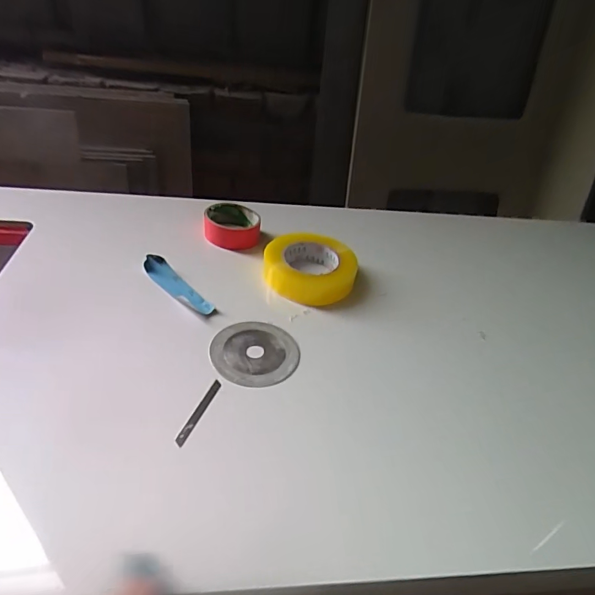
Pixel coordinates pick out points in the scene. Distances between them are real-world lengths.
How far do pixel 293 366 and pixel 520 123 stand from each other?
141.5 cm

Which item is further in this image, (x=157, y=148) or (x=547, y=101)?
(x=547, y=101)

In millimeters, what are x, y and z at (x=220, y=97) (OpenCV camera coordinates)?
(-192, -495, 1078)

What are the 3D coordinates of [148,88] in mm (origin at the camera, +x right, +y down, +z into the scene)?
(-361, -507, 1054)

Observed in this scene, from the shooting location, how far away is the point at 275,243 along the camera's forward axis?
619 millimetres

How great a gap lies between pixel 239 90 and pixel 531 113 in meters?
0.970

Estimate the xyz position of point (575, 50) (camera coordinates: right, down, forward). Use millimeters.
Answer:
(808, -717, 1283)

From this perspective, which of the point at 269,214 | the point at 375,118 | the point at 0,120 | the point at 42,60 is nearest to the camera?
the point at 269,214

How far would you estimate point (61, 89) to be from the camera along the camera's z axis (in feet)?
3.266

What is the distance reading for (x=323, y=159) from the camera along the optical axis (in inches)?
74.00

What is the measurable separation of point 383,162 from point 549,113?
0.568 m

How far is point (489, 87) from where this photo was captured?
1.428 meters

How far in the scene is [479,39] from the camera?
1379 mm

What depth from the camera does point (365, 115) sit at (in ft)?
5.440

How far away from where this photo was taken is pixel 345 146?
5.861 ft

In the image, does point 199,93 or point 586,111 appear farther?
point 586,111

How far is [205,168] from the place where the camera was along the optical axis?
118.6cm

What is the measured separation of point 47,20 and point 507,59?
134.3 centimetres

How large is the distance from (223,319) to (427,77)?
4.409 ft

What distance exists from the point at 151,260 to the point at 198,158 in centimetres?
67.5

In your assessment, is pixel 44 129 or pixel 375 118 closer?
pixel 44 129

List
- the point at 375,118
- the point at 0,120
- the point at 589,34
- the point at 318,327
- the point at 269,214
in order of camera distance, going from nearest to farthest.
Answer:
the point at 318,327 → the point at 269,214 → the point at 0,120 → the point at 589,34 → the point at 375,118

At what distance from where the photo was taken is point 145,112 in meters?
1.026
